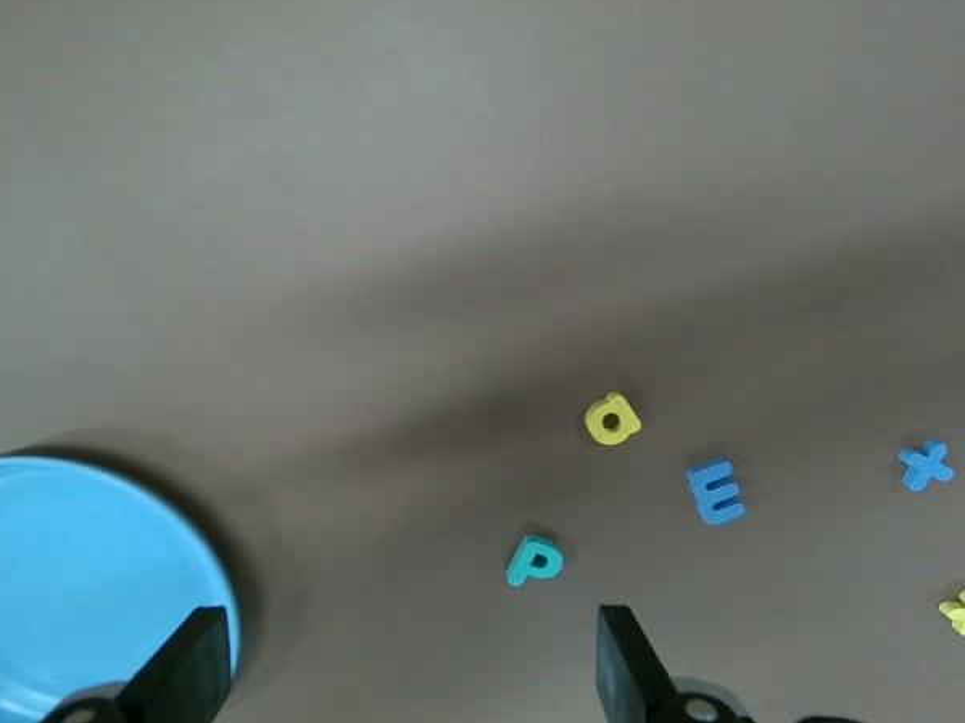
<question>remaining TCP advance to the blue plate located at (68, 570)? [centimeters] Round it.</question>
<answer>Approx. 18cm</answer>
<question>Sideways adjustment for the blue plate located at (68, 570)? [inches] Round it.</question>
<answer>Left by 8in</answer>
